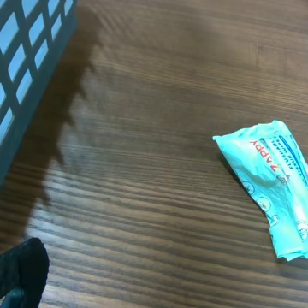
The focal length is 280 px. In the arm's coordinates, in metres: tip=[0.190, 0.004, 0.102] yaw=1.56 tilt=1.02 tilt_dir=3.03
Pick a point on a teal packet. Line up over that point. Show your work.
Teal packet: at (286, 192)
Spot straight below the gripper: (162, 290)
Error right in the picture ≈ 0.083 m
Error up in the picture ≈ 0.062 m
Picture right, in the arm's axes = (cos(yaw), sin(yaw)) = (cos(1.56), sin(1.56)) = (0.011, 1.000)
Picture up, in the arm's axes = (-sin(yaw), cos(yaw)) = (-1.000, 0.011)
Move = error right * picture right + error up * picture up = 0.083 * (0.011, 1.000) + 0.062 * (-1.000, 0.011) = (-0.061, 0.084) m
New position = tip + move = (0.190, 0.004) + (-0.061, 0.084) = (0.129, 0.088) m
Distance to move = sqrt((-0.061)^2 + 0.084^2) = 0.104 m
Lined up to begin with (within 0.02 m)? 0.104 >= 0.02, so no
